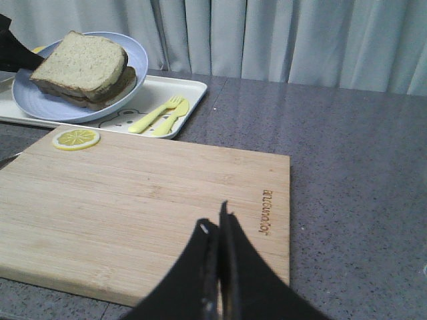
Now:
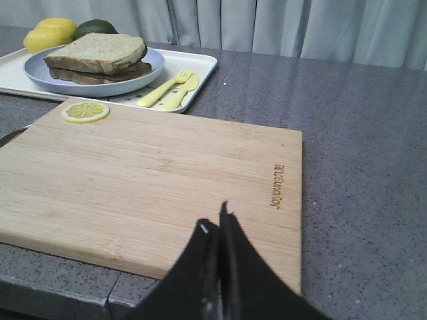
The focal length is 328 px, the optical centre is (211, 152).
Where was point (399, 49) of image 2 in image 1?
[383, 74]
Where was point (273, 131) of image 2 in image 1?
[262, 156]
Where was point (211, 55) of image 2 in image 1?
[201, 80]
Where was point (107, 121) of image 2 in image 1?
[97, 148]
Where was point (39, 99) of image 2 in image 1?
[30, 126]
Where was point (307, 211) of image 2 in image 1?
[295, 236]
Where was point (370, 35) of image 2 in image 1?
[354, 61]
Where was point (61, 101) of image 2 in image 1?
[52, 128]
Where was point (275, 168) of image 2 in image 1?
[264, 193]
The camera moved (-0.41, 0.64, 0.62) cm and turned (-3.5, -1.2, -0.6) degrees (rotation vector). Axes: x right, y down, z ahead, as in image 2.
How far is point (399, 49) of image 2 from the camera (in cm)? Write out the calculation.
Same point in image 1: (383, 74)
Lens distortion: small
Without the rotation = (383, 74) rotated by (3.5, 1.2, 0.6) degrees = (396, 53)
Disparity in y = 53 − 49 = 4 px, too small to triangulate
Depth ≈ 67.7 cm
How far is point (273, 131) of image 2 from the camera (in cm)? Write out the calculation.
Same point in image 1: (262, 156)
Lens distortion: small
Without the rotation = (262, 156) rotated by (3.5, 1.2, 0.6) degrees = (269, 137)
Disparity in y = 137 − 131 = 6 px, too small to triangulate
Depth ≈ 41.8 cm
